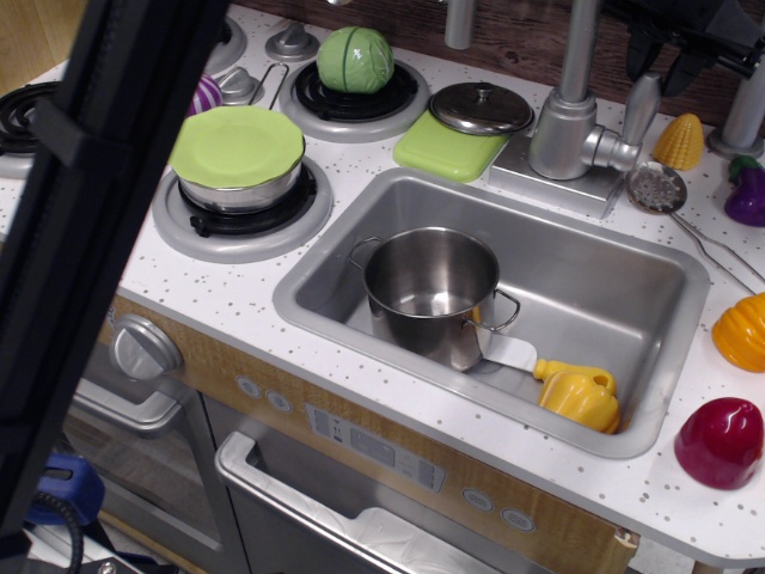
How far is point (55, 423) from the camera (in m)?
0.184
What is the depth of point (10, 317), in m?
0.167
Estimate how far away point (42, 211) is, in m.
0.162
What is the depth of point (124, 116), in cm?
15.5
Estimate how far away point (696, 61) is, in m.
0.449
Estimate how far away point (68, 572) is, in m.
0.261
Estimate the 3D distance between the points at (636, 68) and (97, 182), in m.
0.419
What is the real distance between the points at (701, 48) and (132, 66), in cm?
39.6
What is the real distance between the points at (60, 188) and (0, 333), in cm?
3.8
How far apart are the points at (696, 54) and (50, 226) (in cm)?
41.0
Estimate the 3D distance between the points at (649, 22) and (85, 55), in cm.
39.3
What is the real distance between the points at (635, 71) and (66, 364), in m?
0.429
